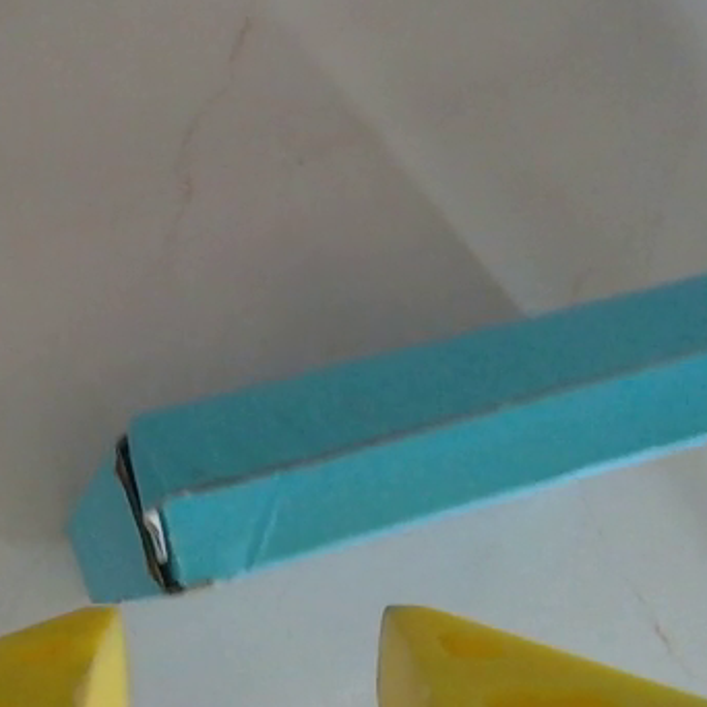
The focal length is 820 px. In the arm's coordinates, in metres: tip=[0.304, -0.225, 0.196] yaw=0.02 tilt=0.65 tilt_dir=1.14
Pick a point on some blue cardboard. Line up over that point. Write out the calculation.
Blue cardboard: pixel (271, 472)
Spot straight below the gripper: (161, 583)
Error right in the picture ≈ 0.019 m
Error up in the picture ≈ 0.019 m
Picture right, in the arm's axes = (cos(yaw), sin(yaw)) = (cos(0.02), sin(0.02)) = (1.000, 0.020)
Picture up, in the arm's axes = (-sin(yaw), cos(yaw)) = (-0.020, 1.000)
Move = error right × picture right + error up × picture up = 0.019 × (1.000, 0.020) + 0.019 × (-0.020, 1.000) = (0.019, 0.019) m
Goal = tip + move = (0.304, -0.225) + (0.019, 0.019) = (0.323, -0.206) m
Length of the move = √(0.019² + 0.019²) = 0.027 m
Already lined up (within 0.02 m)? 0.027 ≥ 0.02, so no
